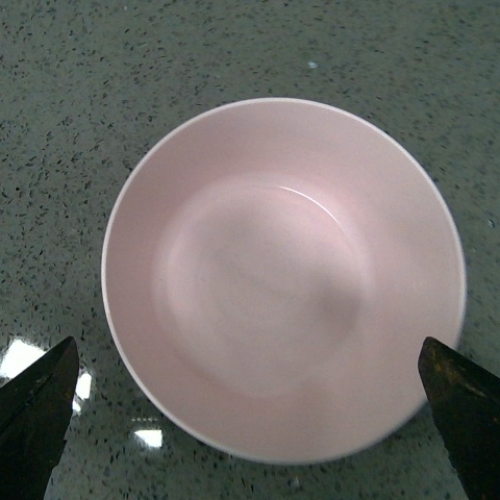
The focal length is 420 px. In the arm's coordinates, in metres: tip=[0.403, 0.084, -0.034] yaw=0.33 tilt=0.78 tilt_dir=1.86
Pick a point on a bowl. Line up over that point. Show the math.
Bowl: at (283, 268)
Where the gripper would land: (217, 354)
Error right in the image ≈ 0.028 m
Error up in the image ≈ 0.036 m
Image right, in the arm's axes = (cos(yaw), sin(yaw)) = (cos(0.33), sin(0.33)) = (0.946, 0.324)
Image up, in the arm's axes = (-sin(yaw), cos(yaw)) = (-0.324, 0.946)
Move = error right · image right + error up · image up = 0.028 · (0.946, 0.324) + 0.036 · (-0.324, 0.946) = (0.015, 0.043) m
New position = tip + move = (0.403, 0.084) + (0.015, 0.043) = (0.418, 0.127) m
Distance to move = √(0.015² + 0.043²) = 0.046 m
Already lined up (within 0.02 m)? 0.046 ≥ 0.02, so no
